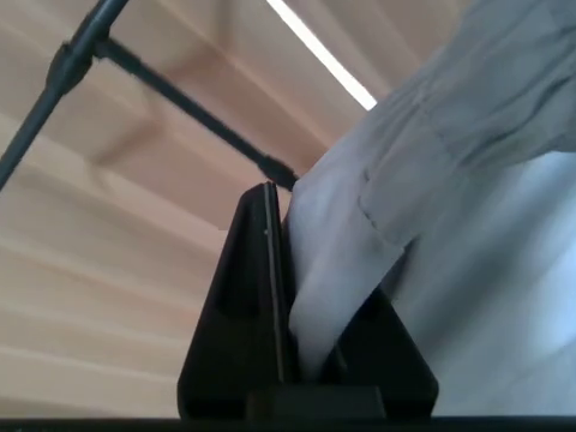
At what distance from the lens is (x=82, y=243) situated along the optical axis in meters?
0.760

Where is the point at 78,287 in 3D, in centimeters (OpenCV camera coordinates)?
(-48.3, 16.4, 85.5)

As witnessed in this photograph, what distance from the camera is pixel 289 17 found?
0.581 metres

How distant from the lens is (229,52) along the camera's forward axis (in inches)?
24.64

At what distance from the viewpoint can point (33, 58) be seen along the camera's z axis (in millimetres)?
506

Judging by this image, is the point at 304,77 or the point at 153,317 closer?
the point at 304,77

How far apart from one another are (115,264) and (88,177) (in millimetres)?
246

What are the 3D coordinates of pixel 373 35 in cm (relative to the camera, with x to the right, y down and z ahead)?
(13.8, -29.9, 65.9)

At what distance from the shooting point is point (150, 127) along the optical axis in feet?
2.158

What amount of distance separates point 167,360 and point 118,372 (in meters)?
0.143

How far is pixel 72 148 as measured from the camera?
0.603 meters

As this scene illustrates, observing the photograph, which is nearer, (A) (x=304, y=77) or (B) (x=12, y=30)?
(B) (x=12, y=30)

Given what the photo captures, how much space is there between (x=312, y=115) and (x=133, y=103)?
324 millimetres

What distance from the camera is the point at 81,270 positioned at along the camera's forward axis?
2.655 feet

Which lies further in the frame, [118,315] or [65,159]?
[118,315]

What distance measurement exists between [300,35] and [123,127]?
324 millimetres

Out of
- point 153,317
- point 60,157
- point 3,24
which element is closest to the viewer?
point 3,24

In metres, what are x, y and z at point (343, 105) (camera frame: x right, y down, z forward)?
(0.096, -0.201, 0.717)

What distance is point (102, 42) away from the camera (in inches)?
14.78

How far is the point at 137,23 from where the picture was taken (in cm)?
53.7

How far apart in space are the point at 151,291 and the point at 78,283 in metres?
0.164

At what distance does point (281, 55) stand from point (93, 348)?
2.896 feet

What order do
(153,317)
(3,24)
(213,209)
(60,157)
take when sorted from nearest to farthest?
(3,24), (60,157), (213,209), (153,317)
